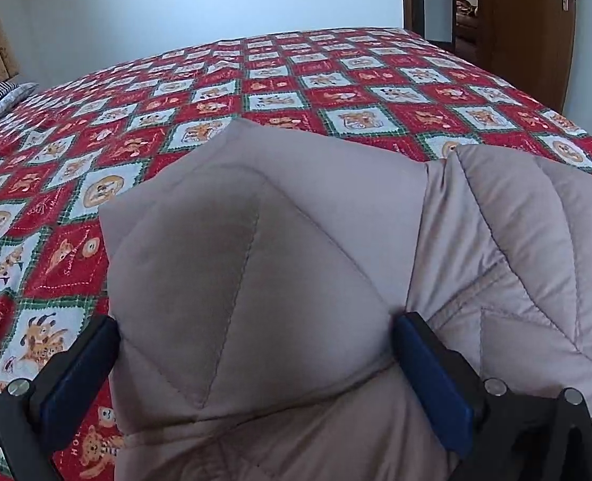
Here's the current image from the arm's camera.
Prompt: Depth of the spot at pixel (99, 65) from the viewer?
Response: 63.0 inches

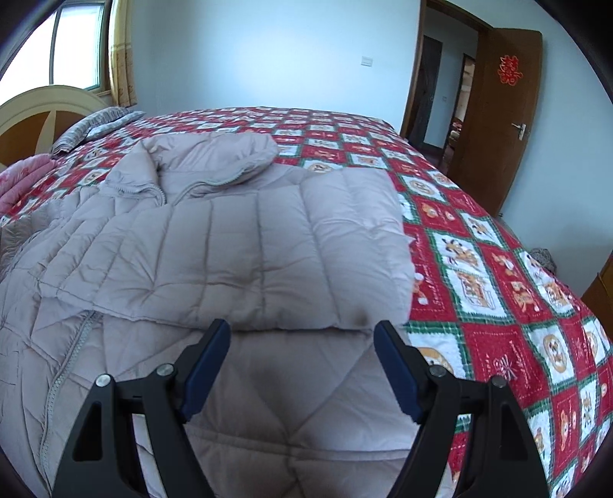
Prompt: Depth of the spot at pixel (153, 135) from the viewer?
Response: 24.7 inches

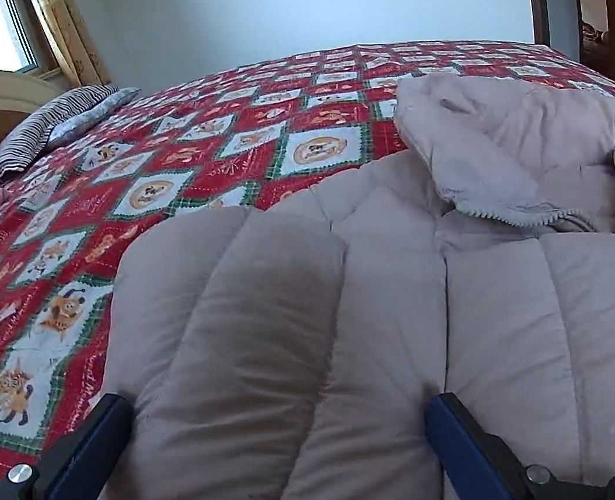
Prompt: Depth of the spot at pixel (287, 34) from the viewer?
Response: 70.3 inches

